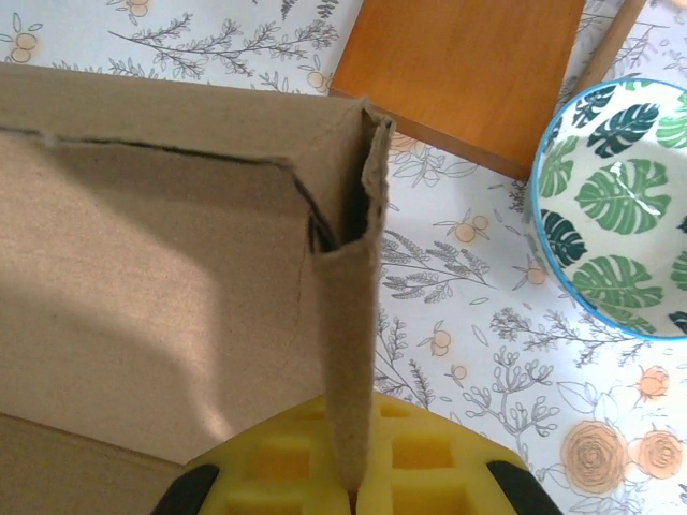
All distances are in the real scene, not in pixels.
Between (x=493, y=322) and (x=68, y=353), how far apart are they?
196 millimetres

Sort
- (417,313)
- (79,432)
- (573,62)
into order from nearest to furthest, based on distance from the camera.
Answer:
(79,432)
(417,313)
(573,62)

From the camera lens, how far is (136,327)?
0.400ft

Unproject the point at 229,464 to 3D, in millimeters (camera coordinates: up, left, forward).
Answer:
(-32, 18, 64)

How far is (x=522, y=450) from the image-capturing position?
0.736 ft

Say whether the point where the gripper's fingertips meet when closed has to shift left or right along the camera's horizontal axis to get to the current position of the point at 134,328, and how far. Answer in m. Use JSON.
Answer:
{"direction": "left", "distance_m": 0.063}

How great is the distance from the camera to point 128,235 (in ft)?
0.330

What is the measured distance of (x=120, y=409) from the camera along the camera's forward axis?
0.146 meters

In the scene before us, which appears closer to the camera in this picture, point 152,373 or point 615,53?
point 152,373

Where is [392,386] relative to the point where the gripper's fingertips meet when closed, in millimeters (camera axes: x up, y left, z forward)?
(-32, -23, 126)

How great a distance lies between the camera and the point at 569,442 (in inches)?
8.97

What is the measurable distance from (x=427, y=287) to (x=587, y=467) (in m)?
0.133

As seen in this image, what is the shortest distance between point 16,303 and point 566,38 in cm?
28.7

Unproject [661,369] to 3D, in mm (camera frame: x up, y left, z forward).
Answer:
(-65, -183, 240)

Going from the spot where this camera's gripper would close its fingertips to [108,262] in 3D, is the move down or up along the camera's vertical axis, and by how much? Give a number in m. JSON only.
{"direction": "up", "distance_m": 0.034}

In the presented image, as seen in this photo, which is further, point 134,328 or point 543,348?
point 543,348

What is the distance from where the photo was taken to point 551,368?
23.2 centimetres

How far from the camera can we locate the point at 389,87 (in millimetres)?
220

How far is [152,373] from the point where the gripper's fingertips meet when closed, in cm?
7.4

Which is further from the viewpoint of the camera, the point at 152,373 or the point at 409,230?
the point at 409,230

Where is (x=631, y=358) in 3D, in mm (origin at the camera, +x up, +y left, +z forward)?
(-59, -164, 238)

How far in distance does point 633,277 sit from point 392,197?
0.139 m

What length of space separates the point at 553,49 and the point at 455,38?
2.28 inches

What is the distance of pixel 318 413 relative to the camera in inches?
3.17

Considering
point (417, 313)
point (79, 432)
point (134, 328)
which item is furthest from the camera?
point (417, 313)

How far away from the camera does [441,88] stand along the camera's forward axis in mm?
224

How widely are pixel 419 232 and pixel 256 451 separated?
0.584 feet
